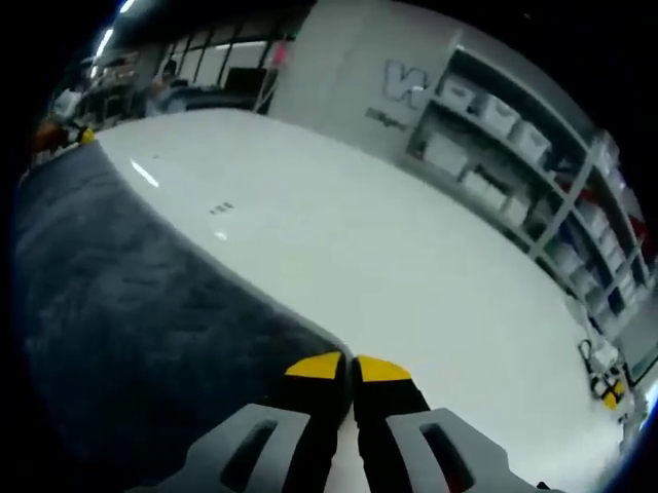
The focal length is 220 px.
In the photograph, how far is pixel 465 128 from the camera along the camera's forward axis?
5.542ft

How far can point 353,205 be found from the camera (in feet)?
0.947

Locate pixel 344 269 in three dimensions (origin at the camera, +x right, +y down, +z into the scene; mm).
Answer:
(2, 11, 185)

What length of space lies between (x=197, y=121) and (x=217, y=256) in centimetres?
57.3

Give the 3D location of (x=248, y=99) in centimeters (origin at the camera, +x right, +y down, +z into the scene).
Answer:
(-108.5, -180.9, 184.4)

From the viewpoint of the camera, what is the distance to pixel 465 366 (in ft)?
0.472

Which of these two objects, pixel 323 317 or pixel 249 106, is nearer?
pixel 323 317

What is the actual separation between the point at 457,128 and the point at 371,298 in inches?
92.47

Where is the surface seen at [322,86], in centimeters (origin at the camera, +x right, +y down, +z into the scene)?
(-22.2, -183.2, 182.1)

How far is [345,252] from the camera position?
0.667 feet

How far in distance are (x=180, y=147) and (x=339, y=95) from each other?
232.1cm

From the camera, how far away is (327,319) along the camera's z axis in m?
0.139

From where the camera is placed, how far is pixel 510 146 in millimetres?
1125

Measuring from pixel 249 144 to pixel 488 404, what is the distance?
0.523 meters

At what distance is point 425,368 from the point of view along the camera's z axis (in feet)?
0.437

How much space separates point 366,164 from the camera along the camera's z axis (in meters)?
0.514

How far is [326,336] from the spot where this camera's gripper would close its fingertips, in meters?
0.022

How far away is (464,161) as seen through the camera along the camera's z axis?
5.198ft

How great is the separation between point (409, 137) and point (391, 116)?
0.713 metres

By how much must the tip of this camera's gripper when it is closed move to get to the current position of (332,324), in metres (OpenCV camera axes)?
(-0.018, -0.011, 0.011)

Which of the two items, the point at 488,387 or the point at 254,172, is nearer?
the point at 488,387

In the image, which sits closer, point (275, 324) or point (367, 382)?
point (367, 382)

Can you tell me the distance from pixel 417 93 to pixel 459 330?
2402mm

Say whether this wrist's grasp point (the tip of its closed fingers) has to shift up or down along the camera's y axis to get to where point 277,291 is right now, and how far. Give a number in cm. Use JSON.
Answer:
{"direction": "up", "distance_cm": 3.2}

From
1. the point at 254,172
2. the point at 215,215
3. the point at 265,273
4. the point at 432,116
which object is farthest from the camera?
the point at 432,116

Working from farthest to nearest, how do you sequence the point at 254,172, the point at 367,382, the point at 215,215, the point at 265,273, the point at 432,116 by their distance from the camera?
the point at 432,116
the point at 254,172
the point at 215,215
the point at 265,273
the point at 367,382

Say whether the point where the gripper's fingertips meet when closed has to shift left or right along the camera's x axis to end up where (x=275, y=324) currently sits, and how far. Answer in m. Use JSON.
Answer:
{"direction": "left", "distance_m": 0.052}
